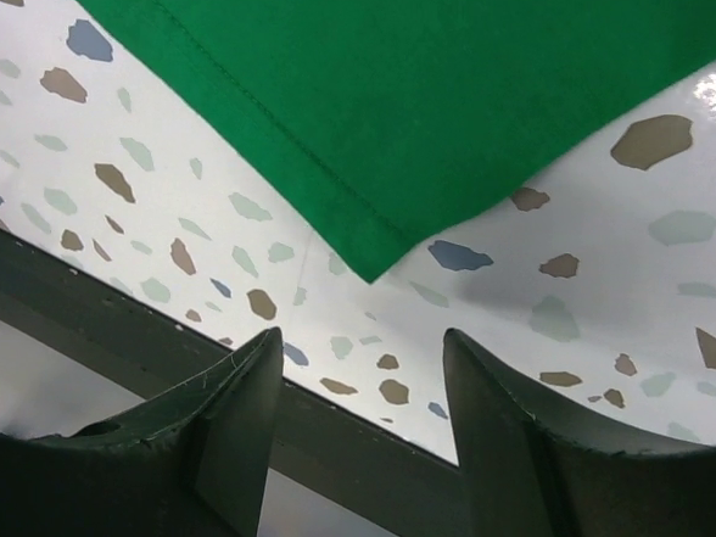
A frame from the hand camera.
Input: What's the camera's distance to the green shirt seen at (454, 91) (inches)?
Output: 4.6 in
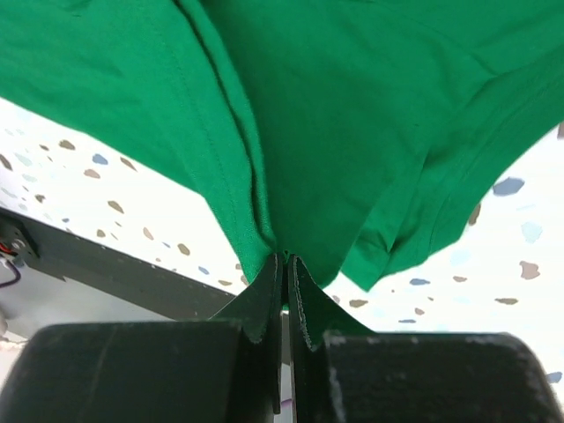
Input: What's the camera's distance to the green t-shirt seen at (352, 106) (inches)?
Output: 7.3 in
